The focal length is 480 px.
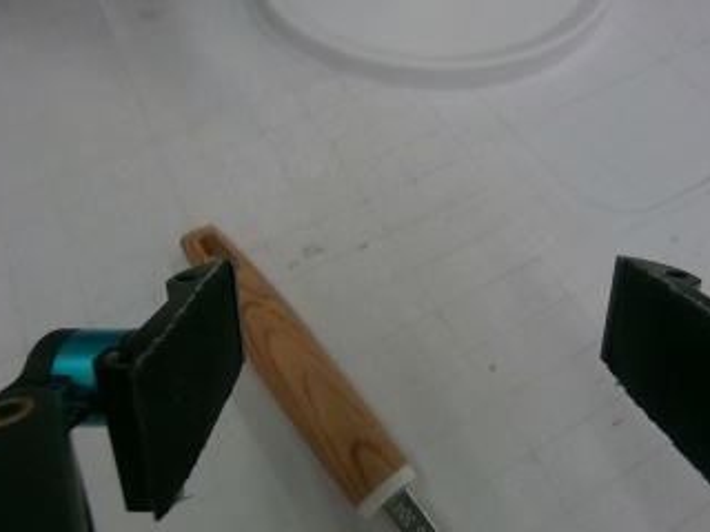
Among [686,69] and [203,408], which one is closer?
[203,408]

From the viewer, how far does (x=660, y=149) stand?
0.216 metres

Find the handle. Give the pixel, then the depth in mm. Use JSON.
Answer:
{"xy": [307, 375], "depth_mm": 151}

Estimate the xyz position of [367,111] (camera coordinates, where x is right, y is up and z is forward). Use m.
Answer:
(0.006, 0.075, 0.234)

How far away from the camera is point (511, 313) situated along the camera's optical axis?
180 mm

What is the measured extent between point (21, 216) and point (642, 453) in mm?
258

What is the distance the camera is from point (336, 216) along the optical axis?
0.673 feet

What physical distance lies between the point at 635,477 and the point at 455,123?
0.533 feet

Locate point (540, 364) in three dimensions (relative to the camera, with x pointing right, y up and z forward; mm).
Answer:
(66, -35, 170)

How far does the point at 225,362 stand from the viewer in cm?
9.3

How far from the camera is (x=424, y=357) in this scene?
0.569ft

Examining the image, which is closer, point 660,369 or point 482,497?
point 660,369

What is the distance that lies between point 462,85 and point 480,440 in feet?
0.555

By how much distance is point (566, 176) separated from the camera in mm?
210

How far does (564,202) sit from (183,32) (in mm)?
221

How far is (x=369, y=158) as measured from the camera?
0.220 m

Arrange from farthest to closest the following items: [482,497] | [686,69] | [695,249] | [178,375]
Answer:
[686,69]
[695,249]
[482,497]
[178,375]

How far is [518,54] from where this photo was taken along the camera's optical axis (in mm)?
234
